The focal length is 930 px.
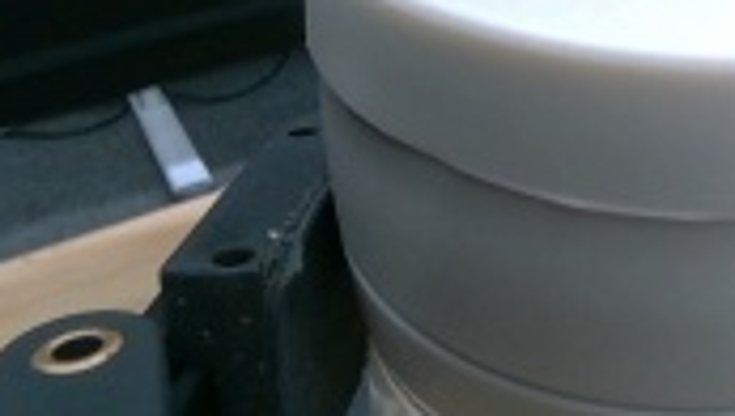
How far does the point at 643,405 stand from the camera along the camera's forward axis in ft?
0.212

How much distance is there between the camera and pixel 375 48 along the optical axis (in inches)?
2.41

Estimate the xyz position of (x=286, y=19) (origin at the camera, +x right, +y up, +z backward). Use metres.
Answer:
(-0.022, 0.053, -0.265)

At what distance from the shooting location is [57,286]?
44.4 centimetres

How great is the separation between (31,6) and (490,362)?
198 millimetres

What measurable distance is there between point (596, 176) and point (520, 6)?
0.012 m

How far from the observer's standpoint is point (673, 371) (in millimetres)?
62

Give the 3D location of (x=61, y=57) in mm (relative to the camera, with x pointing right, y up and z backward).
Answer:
(-74, 38, -245)

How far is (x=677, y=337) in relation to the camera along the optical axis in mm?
61

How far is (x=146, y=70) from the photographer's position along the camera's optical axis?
0.256 m

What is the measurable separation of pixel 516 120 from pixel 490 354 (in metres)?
0.020

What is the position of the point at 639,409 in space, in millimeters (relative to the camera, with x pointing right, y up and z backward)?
(19, -14, -65)

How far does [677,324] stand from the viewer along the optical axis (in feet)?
0.197

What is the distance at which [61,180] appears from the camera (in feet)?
6.075

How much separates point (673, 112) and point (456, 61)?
0.045 feet

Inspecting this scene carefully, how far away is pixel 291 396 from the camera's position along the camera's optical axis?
0.079 metres
